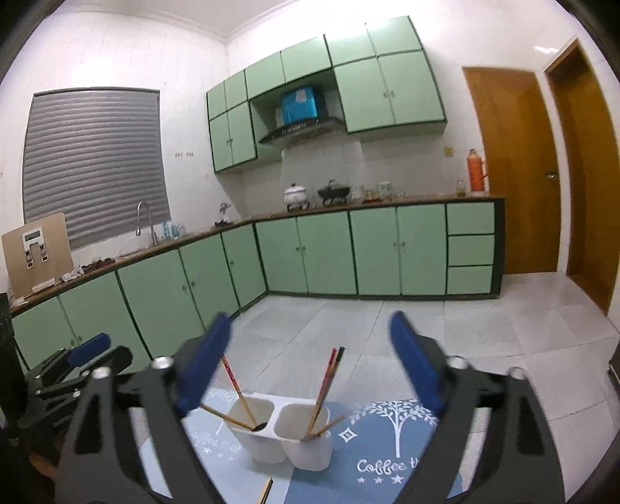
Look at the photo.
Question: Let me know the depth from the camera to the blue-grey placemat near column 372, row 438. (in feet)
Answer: The distance between the lens and the blue-grey placemat near column 372, row 438 is 1.0 feet.

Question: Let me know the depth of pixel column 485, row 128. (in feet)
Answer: The distance between the lens and pixel column 485, row 128 is 4.9 feet.

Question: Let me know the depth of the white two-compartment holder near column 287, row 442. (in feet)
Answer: The distance between the lens and the white two-compartment holder near column 287, row 442 is 0.8 feet.

